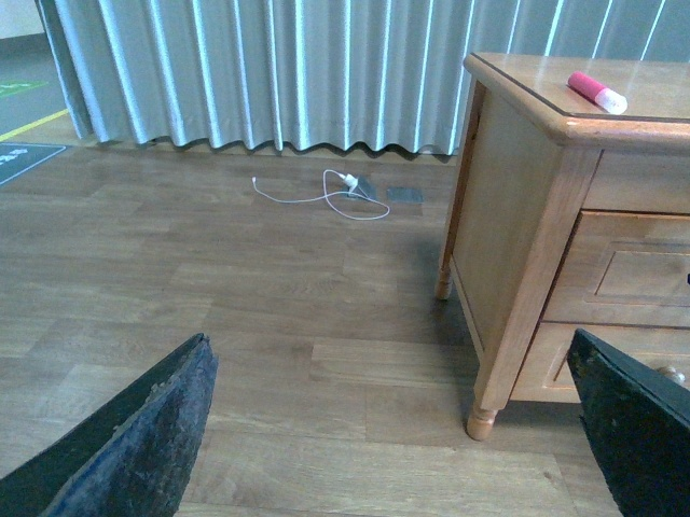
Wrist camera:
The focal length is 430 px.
tool-frame up/down offset to the pink marker @ (595, 91) = Up: 0.005 m.
the pink marker @ (595, 91) offset left or right of the gripper = Right: 0.237 m.
the pink marker @ (595, 91) along-axis offset from the jaw tips = 0.369 m.
